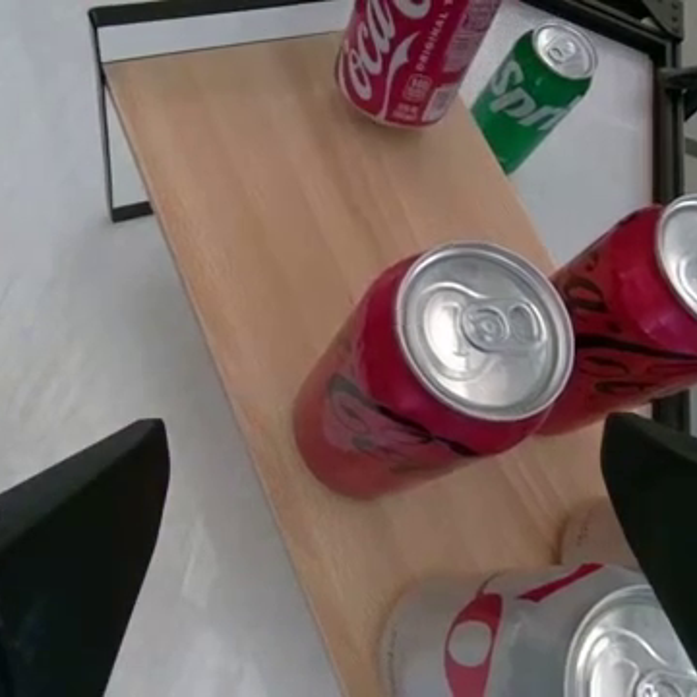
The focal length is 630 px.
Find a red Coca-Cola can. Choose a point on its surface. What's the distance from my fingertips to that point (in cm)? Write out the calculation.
Where the fingertips would meet: at (388, 453), depth ≈ 10.9 cm
Red Coca-Cola can: at (674, 291), depth ≈ 20.3 cm
Forward = object depth - fingertip depth = 20.3 - 10.9 = 9.4 cm
Right of the fingertips ≈ 10.2 cm
Down from the fingertips ≈ -3.6 cm
Straight-line distance = √(forward² + right² + down²) = √(9.4² + 10.2² + (-3.6)²) = 14.3 cm
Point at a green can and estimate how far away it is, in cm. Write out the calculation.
Pixel: (533, 93)
Opposite edges: (502, 63), (561, 119)
Apparent size = √((561 - 502)² + (119 - 63)²) = 81 px
Real size ≈ 6.1 cm
Depth = focal length × real size / apparent size = 630 × 6.1 / 81 = 47.4 cm
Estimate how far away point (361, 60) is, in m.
0.310
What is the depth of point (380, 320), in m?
0.172
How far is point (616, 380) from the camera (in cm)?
23.7
